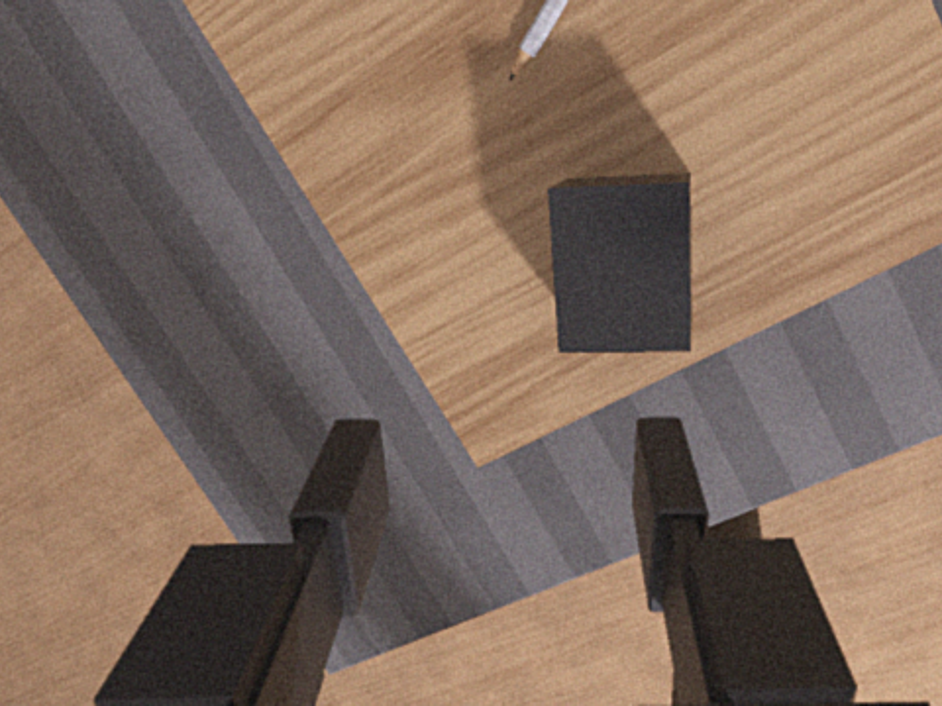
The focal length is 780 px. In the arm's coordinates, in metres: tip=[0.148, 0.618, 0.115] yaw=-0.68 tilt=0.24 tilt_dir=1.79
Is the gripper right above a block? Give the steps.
Block: pixel (623, 263)
Spot straight below the gripper: (614, 272)
Gap right in the picture ≈ 0.003 m
Gap up in the picture ≈ 0.003 m
Picture right, in the arm's axes = (cos(yaw), sin(yaw)) = (cos(-0.68), sin(-0.68)) = (0.778, -0.629)
Picture up, in the arm's axes = (-sin(yaw), cos(yaw)) = (0.629, 0.778)
Move = gap right × picture right + gap up × picture up = 0.003 × (0.778, -0.629) + 0.003 × (0.629, 0.778) = (0.004, 0.000) m
Goal = tip + move = (0.148, 0.618) + (0.004, 0.000) = (0.152, 0.618) m
Distance to move = √(0.004² + 0.000²) = 0.004 m
Lined up (within 0.02 m)? 0.004 < 0.02, so yes
